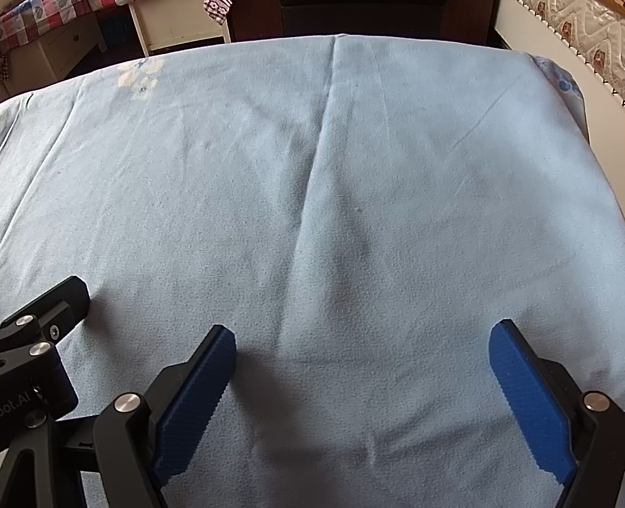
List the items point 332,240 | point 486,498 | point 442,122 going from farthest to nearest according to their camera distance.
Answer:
point 442,122
point 332,240
point 486,498

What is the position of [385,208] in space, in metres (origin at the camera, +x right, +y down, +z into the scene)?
(0.031, -0.019, 0.153)

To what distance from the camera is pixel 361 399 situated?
113mm

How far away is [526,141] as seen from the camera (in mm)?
159

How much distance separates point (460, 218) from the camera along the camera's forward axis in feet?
0.478

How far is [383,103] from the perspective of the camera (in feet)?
0.626

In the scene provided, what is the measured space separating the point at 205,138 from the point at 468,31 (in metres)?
1.248

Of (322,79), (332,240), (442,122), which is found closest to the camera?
(332,240)

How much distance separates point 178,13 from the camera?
3.626ft

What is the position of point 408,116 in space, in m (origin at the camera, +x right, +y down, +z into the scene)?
(0.051, -0.074, 0.183)

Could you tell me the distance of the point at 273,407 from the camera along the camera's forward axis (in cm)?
11.5

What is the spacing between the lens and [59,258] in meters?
0.164

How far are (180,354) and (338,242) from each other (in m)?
0.076

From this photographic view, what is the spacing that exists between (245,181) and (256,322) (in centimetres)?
7.1

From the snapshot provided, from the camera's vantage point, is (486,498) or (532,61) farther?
(532,61)

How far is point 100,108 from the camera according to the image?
0.227 m

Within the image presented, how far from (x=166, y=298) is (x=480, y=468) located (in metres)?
0.132

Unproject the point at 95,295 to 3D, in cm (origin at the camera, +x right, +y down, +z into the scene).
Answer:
(-10.1, 2.0, 14.9)

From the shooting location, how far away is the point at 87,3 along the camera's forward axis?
3.218 feet

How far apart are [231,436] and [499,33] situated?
1.385 meters

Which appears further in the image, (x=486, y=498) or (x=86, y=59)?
(x=86, y=59)

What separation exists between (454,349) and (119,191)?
18.1 centimetres
